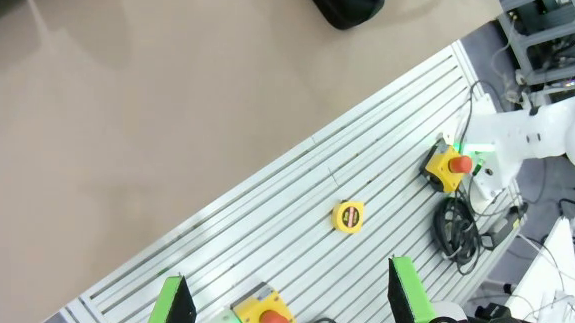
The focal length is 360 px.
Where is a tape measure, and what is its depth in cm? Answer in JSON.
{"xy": [348, 215], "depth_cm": 65.9}
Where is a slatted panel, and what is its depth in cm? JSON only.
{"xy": [293, 198], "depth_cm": 63.8}
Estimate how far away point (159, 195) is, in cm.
41.5
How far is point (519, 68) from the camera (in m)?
2.194
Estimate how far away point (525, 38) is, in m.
1.931
